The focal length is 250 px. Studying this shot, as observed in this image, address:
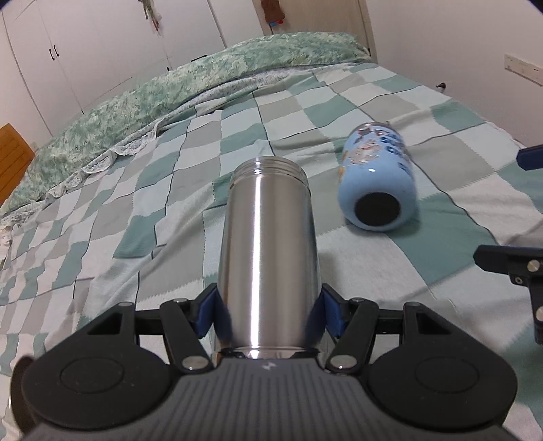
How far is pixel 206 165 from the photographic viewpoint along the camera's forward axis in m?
0.450

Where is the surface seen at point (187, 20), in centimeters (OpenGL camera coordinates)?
(-60.0, 148.0, -129.9)

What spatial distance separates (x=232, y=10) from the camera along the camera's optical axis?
1.314 metres

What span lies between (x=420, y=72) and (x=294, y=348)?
2.025 metres

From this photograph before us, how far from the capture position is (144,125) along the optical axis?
0.714 metres

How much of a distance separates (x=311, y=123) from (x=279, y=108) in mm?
137

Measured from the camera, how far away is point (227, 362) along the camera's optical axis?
0.199ft

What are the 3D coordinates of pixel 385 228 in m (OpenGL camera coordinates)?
(0.114, -0.001, -0.235)

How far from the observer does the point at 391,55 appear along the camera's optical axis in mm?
1543

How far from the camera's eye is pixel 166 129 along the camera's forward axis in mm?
694

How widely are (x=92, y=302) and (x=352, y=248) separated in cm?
32.6

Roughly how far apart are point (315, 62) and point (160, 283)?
778mm

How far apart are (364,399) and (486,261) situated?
4.54 inches

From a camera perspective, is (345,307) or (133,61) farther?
(133,61)

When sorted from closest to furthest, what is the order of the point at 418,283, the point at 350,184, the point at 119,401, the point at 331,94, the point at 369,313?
the point at 119,401, the point at 369,313, the point at 418,283, the point at 350,184, the point at 331,94

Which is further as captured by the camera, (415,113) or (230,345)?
(415,113)

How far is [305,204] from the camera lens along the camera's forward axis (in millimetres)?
160

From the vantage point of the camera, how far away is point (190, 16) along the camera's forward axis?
4.205ft

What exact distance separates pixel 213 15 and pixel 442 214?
1952 millimetres

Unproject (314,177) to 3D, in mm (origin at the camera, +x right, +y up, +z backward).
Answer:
(59, 65, -332)

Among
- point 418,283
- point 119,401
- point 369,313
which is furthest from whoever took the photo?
point 418,283

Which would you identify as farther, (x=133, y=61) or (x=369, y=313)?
(x=133, y=61)

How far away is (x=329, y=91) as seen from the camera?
0.552 metres
